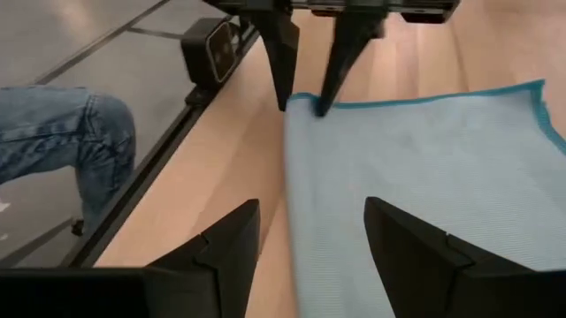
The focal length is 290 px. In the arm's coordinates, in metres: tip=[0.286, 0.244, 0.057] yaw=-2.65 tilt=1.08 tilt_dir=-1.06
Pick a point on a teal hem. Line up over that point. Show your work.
Teal hem: pixel (533, 87)
Going straight down, the gripper lands at: (307, 274)
Error right in the picture ≈ 0.218 m
Error up in the picture ≈ 0.165 m
Picture right, in the arm's axes = (cos(yaw), sin(yaw)) = (cos(-2.65), sin(-2.65)) = (-0.882, -0.472)
Picture up, in the arm's axes = (-sin(yaw), cos(yaw)) = (0.472, -0.882)
Move = error right × picture right + error up × picture up = 0.218 × (-0.882, -0.472) + 0.165 × (0.472, -0.882) = (-0.114, -0.248) m
Goal = tip + move = (0.286, 0.244) + (-0.114, -0.248) = (0.172, -0.004) m
Distance to move = √((-0.114)² + (-0.248)²) = 0.273 m
Already lined up (within 0.02 m)? 0.273 ≥ 0.02, so no
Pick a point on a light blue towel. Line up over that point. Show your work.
Light blue towel: pixel (455, 155)
Going straight down, the gripper lands at: (307, 274)
Error right in the picture ≈ 0.119 m
Error up in the picture ≈ 0.089 m
Picture right, in the arm's axes = (cos(yaw), sin(yaw)) = (cos(-2.65), sin(-2.65)) = (-0.882, -0.472)
Picture up, in the arm's axes = (-sin(yaw), cos(yaw)) = (0.472, -0.882)
Move = error right × picture right + error up × picture up = 0.119 × (-0.882, -0.472) + 0.089 × (0.472, -0.882) = (-0.063, -0.135) m
Goal = tip + move = (0.286, 0.244) + (-0.063, -0.135) = (0.223, 0.109) m
Distance to move = √((-0.063)² + (-0.135)²) = 0.149 m
Already lined up (within 0.02 m)? 0.149 ≥ 0.02, so no
